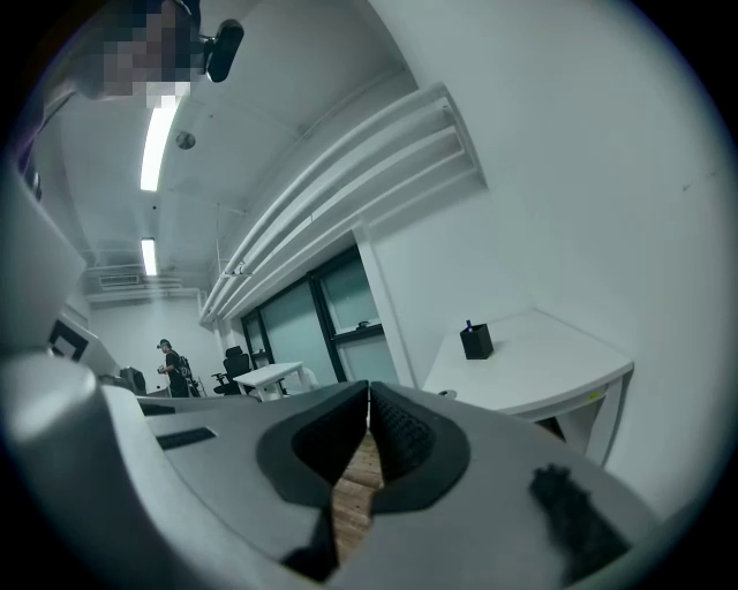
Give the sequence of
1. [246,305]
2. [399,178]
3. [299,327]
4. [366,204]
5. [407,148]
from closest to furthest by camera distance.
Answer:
[407,148] < [399,178] < [366,204] < [299,327] < [246,305]

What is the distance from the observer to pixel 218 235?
2.731 metres

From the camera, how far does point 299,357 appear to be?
2455 millimetres

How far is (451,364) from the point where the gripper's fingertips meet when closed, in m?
0.698

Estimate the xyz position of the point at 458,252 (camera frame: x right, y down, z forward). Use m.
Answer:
(0.576, -0.281, 1.064)

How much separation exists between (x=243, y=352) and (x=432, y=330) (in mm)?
3993

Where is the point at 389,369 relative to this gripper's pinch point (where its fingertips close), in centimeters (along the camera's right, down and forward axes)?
(19.2, 71.3, 160.4)

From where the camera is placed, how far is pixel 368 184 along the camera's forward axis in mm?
1264

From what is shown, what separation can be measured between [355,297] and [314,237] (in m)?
0.773

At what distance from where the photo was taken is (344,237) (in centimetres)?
155.9

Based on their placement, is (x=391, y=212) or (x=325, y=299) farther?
(x=325, y=299)

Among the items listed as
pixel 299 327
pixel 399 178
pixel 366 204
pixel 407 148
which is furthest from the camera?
pixel 299 327

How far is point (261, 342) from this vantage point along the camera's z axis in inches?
121.76

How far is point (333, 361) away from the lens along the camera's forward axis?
1975 mm

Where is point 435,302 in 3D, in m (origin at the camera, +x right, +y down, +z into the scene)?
(0.445, 0.050, 1.166)

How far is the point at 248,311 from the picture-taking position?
3.168 metres

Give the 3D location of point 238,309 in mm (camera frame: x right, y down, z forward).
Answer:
(-2630, 280, 2947)

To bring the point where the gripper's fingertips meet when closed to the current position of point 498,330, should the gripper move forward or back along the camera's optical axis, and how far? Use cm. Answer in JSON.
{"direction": "forward", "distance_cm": 70.9}

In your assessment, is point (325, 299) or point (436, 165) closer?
point (436, 165)

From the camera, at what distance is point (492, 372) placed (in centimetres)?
48.6

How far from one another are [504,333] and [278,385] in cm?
327.9

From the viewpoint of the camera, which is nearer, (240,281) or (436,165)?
(436,165)

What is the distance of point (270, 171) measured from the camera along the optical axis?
2.025m

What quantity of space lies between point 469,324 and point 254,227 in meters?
1.761

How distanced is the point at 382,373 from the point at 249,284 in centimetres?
233.9

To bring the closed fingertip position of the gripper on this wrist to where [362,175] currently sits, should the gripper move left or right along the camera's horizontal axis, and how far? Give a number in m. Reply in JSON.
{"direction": "left", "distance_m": 0.062}

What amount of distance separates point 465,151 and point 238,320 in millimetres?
4727
